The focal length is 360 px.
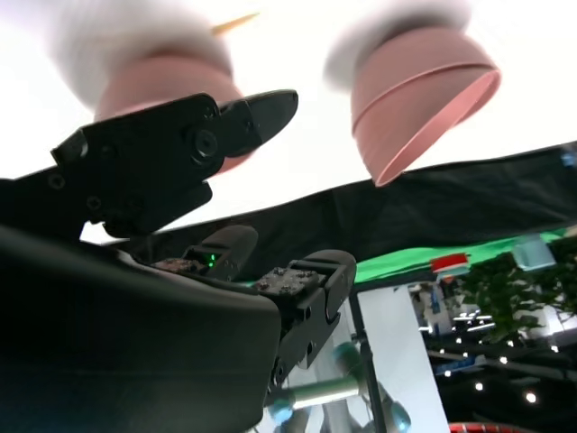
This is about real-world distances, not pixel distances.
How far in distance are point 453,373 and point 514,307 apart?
1982 mm

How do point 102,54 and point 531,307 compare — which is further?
point 531,307

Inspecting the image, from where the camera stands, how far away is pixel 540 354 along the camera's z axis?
424.4cm

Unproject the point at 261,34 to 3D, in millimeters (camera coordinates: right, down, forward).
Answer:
(-21, -130, 249)

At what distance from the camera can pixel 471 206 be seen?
0.927 meters

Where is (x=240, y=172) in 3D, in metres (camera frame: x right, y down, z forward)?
(-0.066, -0.060, 0.460)

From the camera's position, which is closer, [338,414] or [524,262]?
[524,262]

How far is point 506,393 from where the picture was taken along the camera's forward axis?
4461mm

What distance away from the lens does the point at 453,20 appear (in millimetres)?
282

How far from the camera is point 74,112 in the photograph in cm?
27.6

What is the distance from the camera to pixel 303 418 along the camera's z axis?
1770mm

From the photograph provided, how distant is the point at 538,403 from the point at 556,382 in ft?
1.089

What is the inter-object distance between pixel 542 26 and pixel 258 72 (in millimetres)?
261

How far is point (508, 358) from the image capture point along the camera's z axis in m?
4.455

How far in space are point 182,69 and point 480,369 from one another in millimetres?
5487

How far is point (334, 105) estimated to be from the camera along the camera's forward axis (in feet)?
1.189

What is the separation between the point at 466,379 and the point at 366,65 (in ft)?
17.953

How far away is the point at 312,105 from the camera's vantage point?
13.80 inches

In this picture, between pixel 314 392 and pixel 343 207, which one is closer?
pixel 343 207

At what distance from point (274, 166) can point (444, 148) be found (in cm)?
27.8

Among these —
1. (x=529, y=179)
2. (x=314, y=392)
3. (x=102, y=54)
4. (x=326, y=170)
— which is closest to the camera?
(x=102, y=54)

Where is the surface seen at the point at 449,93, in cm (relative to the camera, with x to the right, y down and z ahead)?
(10.9, -8.6, 24.2)

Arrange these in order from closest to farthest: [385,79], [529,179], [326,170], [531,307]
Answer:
[385,79], [326,170], [529,179], [531,307]
